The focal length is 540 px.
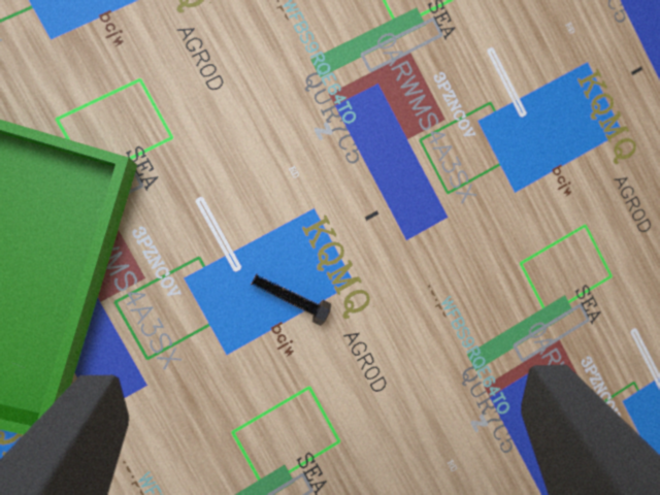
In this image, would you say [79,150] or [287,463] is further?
[287,463]

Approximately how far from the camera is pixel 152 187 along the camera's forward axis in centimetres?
30.4

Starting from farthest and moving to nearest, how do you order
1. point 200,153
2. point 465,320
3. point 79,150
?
point 465,320
point 200,153
point 79,150

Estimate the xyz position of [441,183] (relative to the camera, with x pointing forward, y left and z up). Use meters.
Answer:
(0.329, -0.068, 0.039)

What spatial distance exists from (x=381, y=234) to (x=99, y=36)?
0.637ft

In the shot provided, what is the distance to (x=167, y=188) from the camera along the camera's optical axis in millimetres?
305

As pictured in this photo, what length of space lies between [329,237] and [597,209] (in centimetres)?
17.3

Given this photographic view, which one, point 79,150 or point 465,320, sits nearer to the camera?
point 79,150

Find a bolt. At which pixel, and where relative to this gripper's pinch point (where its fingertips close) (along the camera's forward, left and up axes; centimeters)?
(295, 299), offset (20.4, 1.9, -0.2)

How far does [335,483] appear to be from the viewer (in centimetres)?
31.6

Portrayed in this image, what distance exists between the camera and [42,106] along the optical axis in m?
0.296

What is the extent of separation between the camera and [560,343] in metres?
0.338

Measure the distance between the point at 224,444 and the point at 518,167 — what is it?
241 mm

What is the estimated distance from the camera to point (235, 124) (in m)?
0.311

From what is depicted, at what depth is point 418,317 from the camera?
0.325 meters

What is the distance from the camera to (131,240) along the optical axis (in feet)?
0.989

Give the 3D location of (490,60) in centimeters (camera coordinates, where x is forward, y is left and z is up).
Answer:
(33.5, -9.9, 11.6)

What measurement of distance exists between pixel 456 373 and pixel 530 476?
80mm
